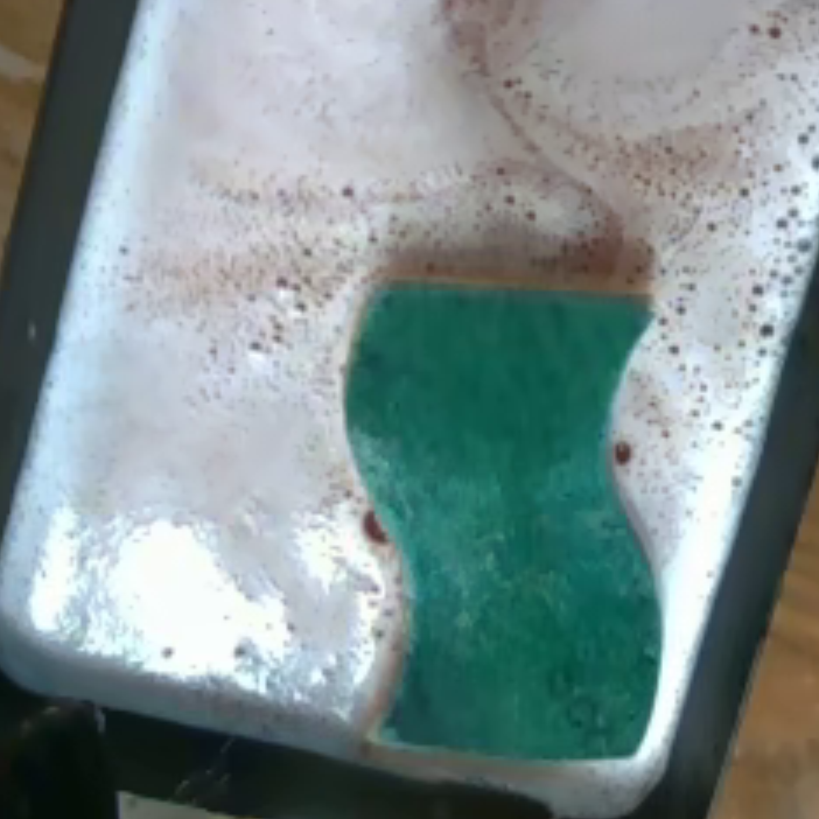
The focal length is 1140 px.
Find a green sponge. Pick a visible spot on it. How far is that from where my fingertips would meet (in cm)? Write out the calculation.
Where the fingertips would meet: pixel (568, 764), depth ~ 9.5 cm
Green sponge: pixel (488, 362), depth ~ 27.4 cm
Forward = object depth - fingertip depth = 27.4 - 9.5 = 17.9 cm
Right of the fingertips ~ -2.1 cm
Down from the fingertips ~ -3.4 cm
Total distance = sqrt(forward**2 + right**2 + down**2) = sqrt(17.9**2 + (-2.1)**2 + (-3.4)**2) = 18.3 cm
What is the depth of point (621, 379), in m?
0.29
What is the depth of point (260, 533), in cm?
28.1
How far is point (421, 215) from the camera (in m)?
0.28
